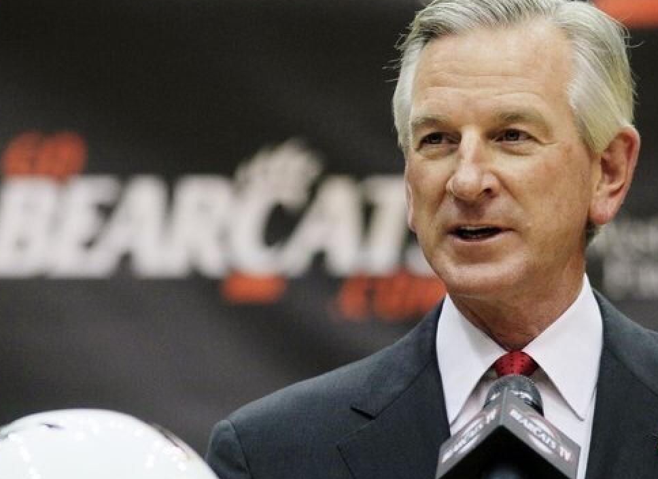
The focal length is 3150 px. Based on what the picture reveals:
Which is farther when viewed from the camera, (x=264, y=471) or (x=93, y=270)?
(x=93, y=270)

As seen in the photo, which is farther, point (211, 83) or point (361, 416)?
point (211, 83)

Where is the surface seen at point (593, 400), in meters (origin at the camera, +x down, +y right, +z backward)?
(0.27, 0.44, -5.24)

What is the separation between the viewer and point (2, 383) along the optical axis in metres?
8.18

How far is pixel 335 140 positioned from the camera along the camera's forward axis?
8.28 m

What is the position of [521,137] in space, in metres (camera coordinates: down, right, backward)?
(-0.17, 0.32, -5.28)

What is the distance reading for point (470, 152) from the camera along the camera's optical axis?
17.0ft

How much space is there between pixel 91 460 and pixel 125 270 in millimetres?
3830

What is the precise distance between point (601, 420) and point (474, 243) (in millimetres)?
356

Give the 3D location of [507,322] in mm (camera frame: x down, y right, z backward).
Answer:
(142, 307, -5406)

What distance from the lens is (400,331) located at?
26.8 ft

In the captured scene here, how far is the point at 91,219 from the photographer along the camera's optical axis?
8.19m

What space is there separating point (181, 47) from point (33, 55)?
396 mm

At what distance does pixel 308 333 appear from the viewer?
819 centimetres

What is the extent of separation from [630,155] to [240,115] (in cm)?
280

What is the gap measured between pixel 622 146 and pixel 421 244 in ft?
1.61

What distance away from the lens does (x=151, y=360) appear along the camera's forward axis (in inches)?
323

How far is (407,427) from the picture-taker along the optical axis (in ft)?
17.2

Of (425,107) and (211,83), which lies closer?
(425,107)

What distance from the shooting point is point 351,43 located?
27.6ft

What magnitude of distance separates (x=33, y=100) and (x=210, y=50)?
0.49 metres
